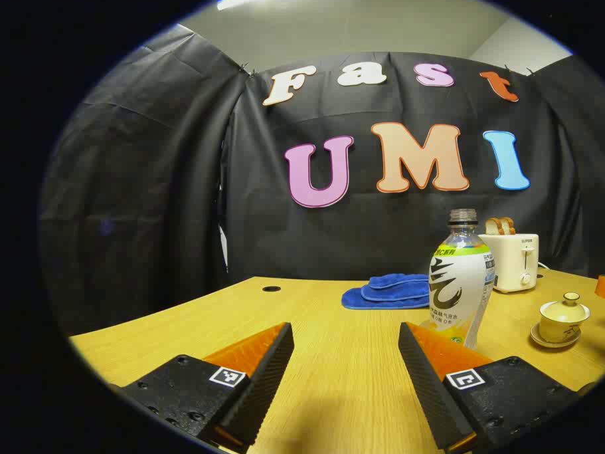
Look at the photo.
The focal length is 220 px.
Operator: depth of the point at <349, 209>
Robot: It's roughly 62.8 cm from the lens.
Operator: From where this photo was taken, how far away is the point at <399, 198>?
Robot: About 58.0 cm.
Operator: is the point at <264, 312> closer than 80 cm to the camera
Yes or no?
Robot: yes
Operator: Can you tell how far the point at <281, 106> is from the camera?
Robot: Approximately 76.8 cm.
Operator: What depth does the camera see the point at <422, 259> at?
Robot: The point at <422, 259> sits about 55.9 cm away.
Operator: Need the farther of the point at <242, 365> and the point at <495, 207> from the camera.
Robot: Farther: the point at <495, 207>
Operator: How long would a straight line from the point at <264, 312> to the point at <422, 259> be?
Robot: It's about 47.9 cm.
